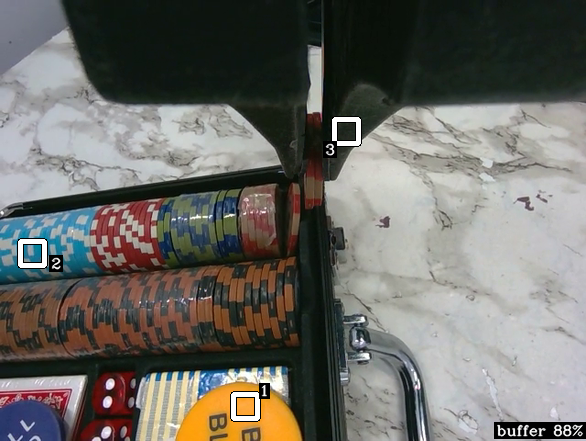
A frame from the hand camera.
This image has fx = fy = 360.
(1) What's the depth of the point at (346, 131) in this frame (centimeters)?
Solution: Roughly 9.3 cm from the viewpoint.
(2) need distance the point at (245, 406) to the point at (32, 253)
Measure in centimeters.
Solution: The distance is about 14.3 cm.
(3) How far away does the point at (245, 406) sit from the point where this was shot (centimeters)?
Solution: 13.3 cm.
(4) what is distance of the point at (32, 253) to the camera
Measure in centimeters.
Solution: Its depth is about 19.0 cm.
